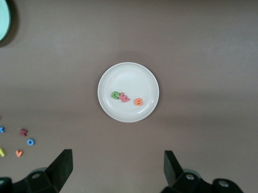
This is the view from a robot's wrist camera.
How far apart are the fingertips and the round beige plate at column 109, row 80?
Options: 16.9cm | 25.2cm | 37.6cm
37.6cm

